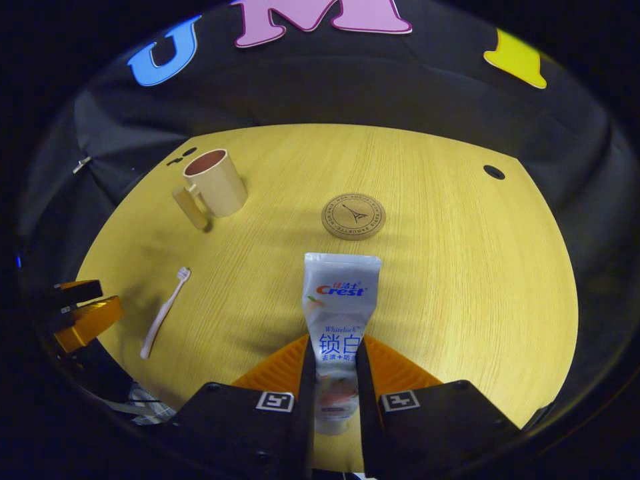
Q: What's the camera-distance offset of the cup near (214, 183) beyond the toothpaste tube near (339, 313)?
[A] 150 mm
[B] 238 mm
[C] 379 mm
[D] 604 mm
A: [A] 150 mm
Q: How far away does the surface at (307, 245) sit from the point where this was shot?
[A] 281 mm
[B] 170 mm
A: [A] 281 mm
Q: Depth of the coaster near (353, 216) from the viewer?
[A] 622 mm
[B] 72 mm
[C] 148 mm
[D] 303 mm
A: [D] 303 mm
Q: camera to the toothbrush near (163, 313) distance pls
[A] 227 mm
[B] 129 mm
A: [A] 227 mm
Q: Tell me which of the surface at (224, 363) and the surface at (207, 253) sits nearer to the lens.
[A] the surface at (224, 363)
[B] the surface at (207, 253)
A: [A] the surface at (224, 363)
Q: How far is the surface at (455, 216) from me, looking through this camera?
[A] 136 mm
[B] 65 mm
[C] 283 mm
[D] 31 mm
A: [C] 283 mm
